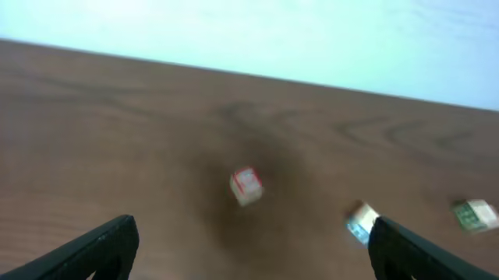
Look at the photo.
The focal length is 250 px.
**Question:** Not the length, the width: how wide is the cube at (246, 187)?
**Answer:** 38mm

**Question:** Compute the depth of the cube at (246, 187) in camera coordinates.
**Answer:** 324mm

